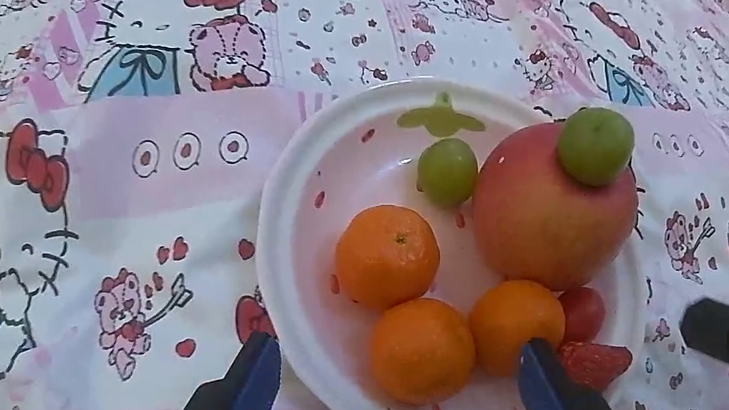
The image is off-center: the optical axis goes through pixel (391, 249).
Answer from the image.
xyz of the mandarin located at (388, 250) relative to the camera, in centimetres, axes x forward, y right, z down. 17.1, -0.3, 0.8
Taking the camera as the origin, where is the green grape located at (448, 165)? Express it as x, y, z in centimetres along x forward, y right, z down. 21.3, 2.5, -3.1
